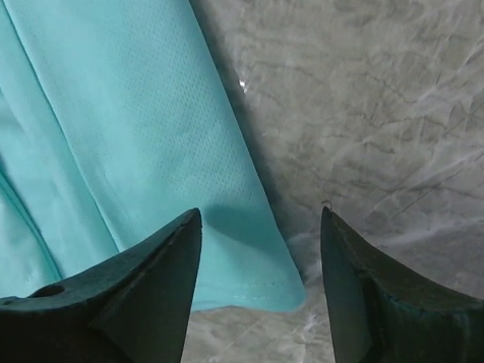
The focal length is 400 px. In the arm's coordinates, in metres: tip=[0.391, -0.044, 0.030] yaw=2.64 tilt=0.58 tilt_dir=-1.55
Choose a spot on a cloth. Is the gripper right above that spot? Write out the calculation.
Cloth: pixel (89, 128)
Where the gripper would land: (266, 209)
Error right in the picture ~ -0.073 m
Error up in the picture ~ 0.029 m
Picture right, in the arm's axes = (cos(yaw), sin(yaw)) = (cos(2.64), sin(2.64)) = (-0.877, 0.481)
Picture up, in the arm's axes = (-sin(yaw), cos(yaw)) = (-0.481, -0.877)
Move = error right * picture right + error up * picture up = -0.073 * (-0.877, 0.481) + 0.029 * (-0.481, -0.877) = (0.050, -0.061) m
Goal = tip + move = (0.391, -0.044) + (0.050, -0.061) = (0.441, -0.105) m
Length of the move = sqrt(0.050**2 + (-0.061)**2) = 0.079 m
Lined up (within 0.02 m)? 0.079 >= 0.02, so no
